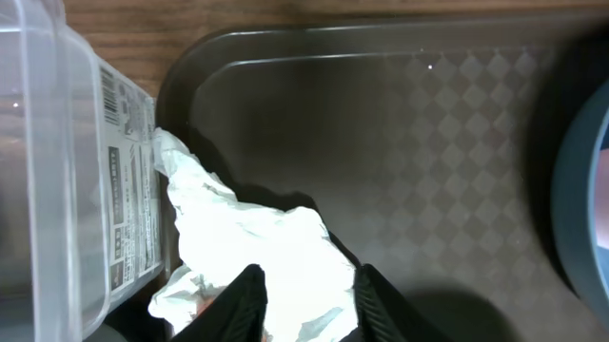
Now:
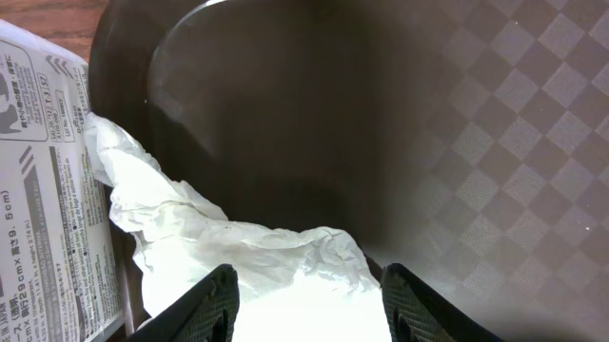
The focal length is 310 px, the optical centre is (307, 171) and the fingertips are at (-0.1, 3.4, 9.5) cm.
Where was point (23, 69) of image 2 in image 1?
[131, 100]
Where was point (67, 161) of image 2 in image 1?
[144, 155]
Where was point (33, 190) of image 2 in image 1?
[133, 170]
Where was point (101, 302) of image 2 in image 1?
[154, 250]
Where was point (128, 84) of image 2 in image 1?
[178, 111]
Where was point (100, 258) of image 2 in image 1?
[155, 221]
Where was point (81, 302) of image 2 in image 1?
[147, 244]
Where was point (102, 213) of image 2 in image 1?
[156, 192]
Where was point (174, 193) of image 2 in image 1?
[207, 180]
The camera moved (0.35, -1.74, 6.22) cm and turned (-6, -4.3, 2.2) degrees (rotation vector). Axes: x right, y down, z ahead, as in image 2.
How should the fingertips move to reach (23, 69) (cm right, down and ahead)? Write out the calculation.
Match in image 1: (131, 100)
Lens distortion: small
With the camera's turn undone = (131, 100) rotated by (6, 4.3, -2.2) degrees = (153, 75)
Parallax in x = 153 - 23 = 130 px
Pixels from centre = 153 - 307 = -154 px
Depth = (focal length * move right - pixels from centre * move ahead) / parallax = (310 * 0.35 - (-154) * 6.22) / 130 = (108.5 - (-957.88)) / 130 = 1066.38 / 130 = 8.2 cm
Right of the camera = (x - centre x) * depth / focal length = (23 - 307) * 8.2 / 310 = -7.5 cm
Down from the camera = (y - centre y) * depth / focal length = (69 - 171) * 8.2 / 310 = -2.7 cm
Offset = (right, down, depth) - fingertips = (-7.5, -2.7, 8.2) - (-0.1, 3.4, 9.5) = (-7.4, -6.1, -1.3) cm
Between the fingers? no
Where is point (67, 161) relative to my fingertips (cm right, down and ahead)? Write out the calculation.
Match in image 1: (144, 155)
Lens distortion: small
With the camera's turn undone = (144, 155) rotated by (6, 4.3, -2.2) degrees = (170, 129)
Parallax in x = 170 - 67 = 103 px
Pixels from centre = 170 - 307 = -137 px
Depth = (focal length * move right - pixels from centre * move ahead) / parallax = (310 * 0.35 - (-137) * 6.22) / 103 = (108.5 - (-852.14)) / 103 = 960.64 / 103 = 9.3 cm
Right of the camera = (x - centre x) * depth / focal length = (67 - 307) * 9.3 / 310 = -7.2 cm
Down from the camera = (y - centre y) * depth / focal length = (161 - 171) * 9.3 / 310 = -0.3 cm
Offset = (right, down, depth) - fingertips = (-7.2, -0.3, 9.3) - (-0.1, 3.4, 9.5) = (-7.1, -3.7, -0.2) cm
Between the fingers? no
